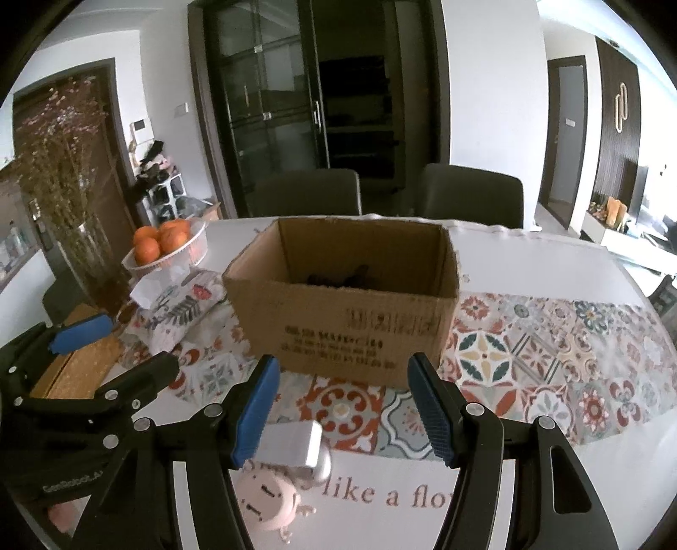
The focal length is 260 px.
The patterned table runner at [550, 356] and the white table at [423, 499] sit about 280 mm from each other.
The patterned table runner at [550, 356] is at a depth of 294 mm.
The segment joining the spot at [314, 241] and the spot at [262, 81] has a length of 1578 mm.
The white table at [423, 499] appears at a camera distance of 192 mm.
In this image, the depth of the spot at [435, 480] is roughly 206 mm.
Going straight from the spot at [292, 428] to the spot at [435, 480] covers 161 mm.
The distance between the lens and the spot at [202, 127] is 1341 mm.
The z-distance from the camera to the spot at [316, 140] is 1402 mm.
